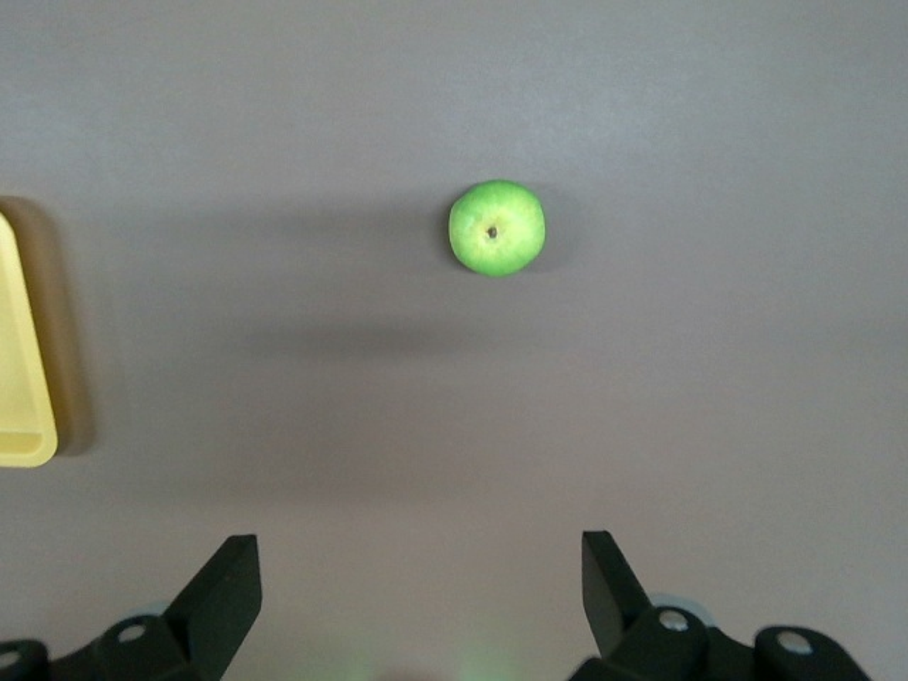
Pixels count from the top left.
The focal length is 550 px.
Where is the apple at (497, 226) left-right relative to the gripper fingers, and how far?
1.7 inches right
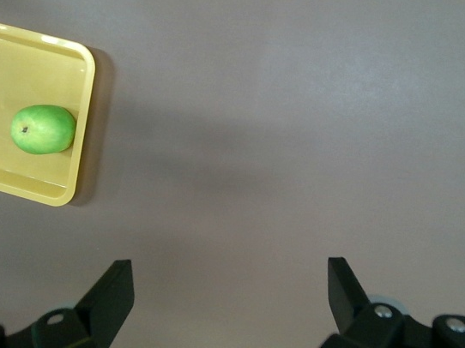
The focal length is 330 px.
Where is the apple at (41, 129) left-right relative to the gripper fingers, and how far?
11.5 inches left
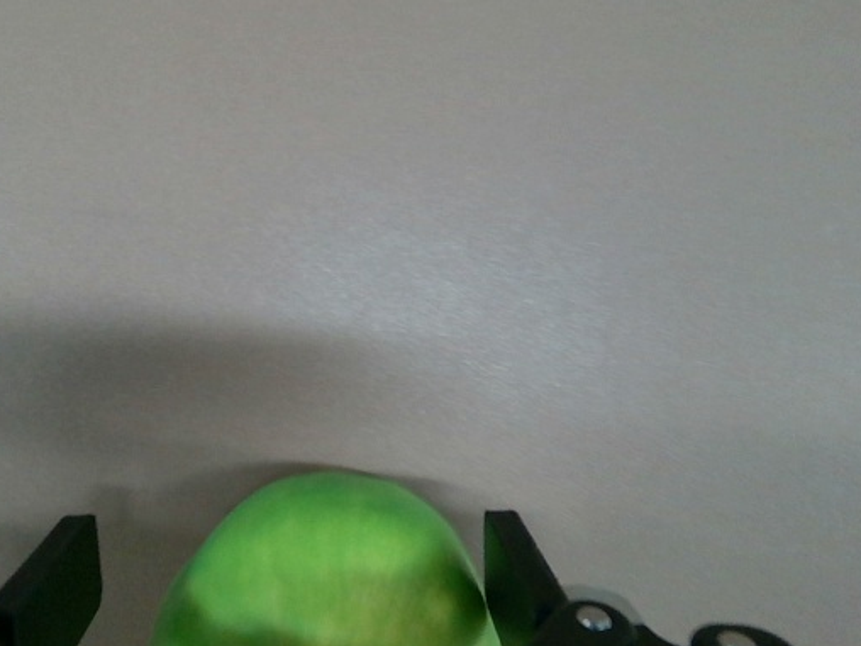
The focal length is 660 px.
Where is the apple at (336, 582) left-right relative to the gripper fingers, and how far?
0.4 inches right
